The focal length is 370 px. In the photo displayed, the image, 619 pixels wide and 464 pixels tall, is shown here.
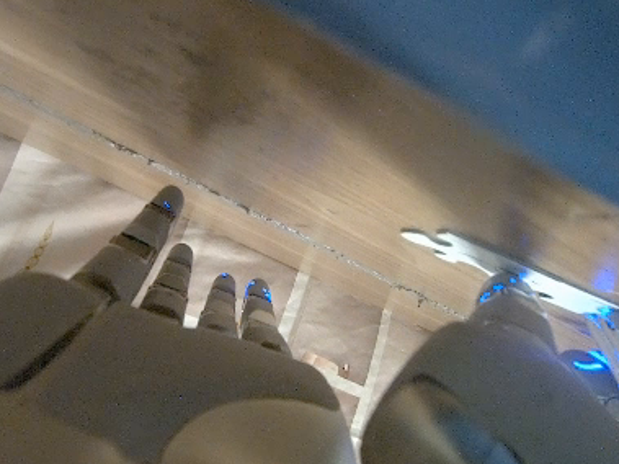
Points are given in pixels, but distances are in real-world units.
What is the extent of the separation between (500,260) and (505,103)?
86mm

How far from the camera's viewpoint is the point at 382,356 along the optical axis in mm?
612

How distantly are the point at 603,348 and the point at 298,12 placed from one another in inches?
6.17

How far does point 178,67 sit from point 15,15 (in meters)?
0.054

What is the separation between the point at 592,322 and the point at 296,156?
0.125m

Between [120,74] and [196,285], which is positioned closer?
[120,74]

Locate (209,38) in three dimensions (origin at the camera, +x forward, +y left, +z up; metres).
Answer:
(0.077, 0.022, 0.038)

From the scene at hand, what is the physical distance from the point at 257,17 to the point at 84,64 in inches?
3.17

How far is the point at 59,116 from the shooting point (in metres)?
0.194

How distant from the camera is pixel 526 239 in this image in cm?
11.8

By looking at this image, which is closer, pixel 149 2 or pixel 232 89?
pixel 149 2

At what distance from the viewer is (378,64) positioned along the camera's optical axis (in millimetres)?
67

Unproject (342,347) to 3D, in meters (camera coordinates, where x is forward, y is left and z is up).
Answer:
(0.578, -0.047, -0.167)

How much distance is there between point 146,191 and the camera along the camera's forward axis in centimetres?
37.8

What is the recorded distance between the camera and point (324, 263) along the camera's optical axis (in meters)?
0.364

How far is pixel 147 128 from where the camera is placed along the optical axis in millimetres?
152

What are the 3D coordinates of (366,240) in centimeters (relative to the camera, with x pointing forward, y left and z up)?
(19.8, -2.9, -0.5)

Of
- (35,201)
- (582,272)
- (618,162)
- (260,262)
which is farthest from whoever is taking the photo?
(260,262)

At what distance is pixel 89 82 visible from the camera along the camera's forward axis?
126 millimetres

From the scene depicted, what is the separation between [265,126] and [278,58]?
0.113ft

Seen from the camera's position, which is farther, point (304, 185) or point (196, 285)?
point (196, 285)

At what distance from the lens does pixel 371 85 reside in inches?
2.91

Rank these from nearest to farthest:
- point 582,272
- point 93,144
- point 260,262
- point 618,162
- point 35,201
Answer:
point 618,162 < point 582,272 < point 93,144 < point 35,201 < point 260,262
